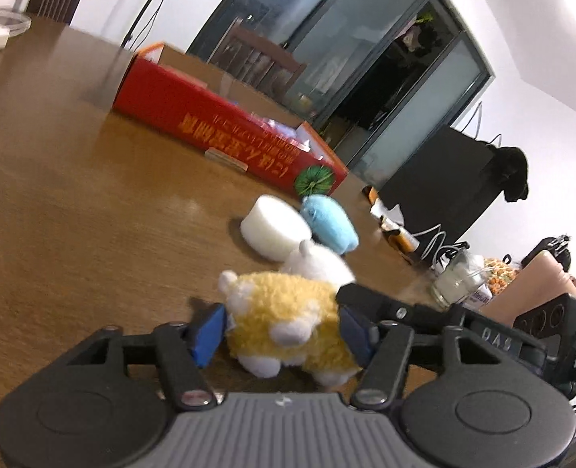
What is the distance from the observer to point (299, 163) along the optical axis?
38.3 centimetres

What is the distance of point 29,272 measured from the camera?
10.8 cm

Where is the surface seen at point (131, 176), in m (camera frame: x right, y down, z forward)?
(-0.129, -0.048, 0.221)

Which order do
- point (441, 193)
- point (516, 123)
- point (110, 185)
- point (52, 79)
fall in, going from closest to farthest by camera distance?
point (110, 185) < point (52, 79) < point (441, 193) < point (516, 123)

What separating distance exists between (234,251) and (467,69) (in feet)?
10.096

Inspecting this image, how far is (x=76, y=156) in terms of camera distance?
189mm

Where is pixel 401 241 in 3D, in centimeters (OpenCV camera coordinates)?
(22.9, 1.4, 57.6)

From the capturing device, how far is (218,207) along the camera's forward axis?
272 mm

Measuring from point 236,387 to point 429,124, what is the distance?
2.981 m

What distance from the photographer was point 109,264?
0.492ft

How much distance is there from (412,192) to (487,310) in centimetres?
39.4

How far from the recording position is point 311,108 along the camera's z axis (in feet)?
7.273

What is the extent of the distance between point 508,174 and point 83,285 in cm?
76.0

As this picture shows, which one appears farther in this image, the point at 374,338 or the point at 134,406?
the point at 374,338

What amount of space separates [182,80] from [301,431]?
0.314m

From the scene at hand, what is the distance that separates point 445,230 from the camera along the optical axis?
2.179ft

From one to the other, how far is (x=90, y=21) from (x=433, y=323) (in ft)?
6.586

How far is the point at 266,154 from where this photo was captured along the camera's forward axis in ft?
1.185

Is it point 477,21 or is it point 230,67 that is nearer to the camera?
point 230,67

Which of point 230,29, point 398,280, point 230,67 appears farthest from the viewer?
point 230,67

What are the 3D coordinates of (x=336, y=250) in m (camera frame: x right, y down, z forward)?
(0.056, 0.019, 0.344)

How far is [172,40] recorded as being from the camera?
1.472 metres
